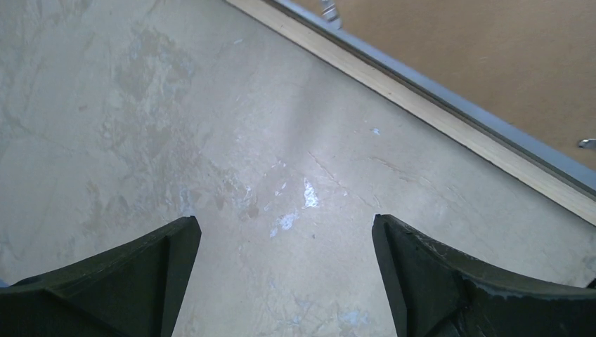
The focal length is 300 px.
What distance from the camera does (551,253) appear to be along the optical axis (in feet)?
0.86

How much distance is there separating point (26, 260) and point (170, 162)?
263 mm

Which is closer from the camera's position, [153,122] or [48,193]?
[153,122]

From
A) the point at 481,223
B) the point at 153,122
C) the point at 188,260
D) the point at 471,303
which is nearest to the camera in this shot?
the point at 471,303

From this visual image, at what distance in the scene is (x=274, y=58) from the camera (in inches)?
10.78

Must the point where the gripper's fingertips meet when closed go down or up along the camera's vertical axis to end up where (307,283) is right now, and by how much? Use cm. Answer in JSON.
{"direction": "down", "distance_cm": 9.2}

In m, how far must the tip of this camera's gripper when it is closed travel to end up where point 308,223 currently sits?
0.15

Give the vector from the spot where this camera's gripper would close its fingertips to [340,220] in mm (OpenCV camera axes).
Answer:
(44, 22, 144)

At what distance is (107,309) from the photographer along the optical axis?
0.263 feet

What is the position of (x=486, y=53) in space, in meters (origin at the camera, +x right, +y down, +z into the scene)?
(0.148, -0.095, 0.240)

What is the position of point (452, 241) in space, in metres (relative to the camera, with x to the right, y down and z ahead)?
(0.138, 0.064, 0.275)

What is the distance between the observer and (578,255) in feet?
0.84

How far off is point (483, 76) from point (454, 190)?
97 millimetres

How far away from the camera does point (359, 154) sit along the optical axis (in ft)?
0.91

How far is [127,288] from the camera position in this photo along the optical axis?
0.291 ft

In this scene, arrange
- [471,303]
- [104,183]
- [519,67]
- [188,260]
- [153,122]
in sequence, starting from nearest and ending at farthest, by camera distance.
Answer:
[471,303] → [188,260] → [519,67] → [153,122] → [104,183]

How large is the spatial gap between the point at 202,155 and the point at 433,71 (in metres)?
0.23

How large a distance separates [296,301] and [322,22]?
0.898ft

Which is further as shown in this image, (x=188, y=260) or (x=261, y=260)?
(x=261, y=260)

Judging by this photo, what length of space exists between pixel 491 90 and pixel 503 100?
0.040ft

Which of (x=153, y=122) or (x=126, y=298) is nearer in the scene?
(x=126, y=298)

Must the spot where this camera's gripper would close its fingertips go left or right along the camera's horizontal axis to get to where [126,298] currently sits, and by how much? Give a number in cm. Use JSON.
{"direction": "left", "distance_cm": 4.4}

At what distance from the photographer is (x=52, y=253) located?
37.6 centimetres

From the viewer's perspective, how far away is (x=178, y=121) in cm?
30.5

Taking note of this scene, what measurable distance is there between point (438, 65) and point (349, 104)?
0.258ft

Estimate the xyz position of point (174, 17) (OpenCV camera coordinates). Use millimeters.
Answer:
(-122, -146, 285)

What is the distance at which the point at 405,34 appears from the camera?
0.25 metres
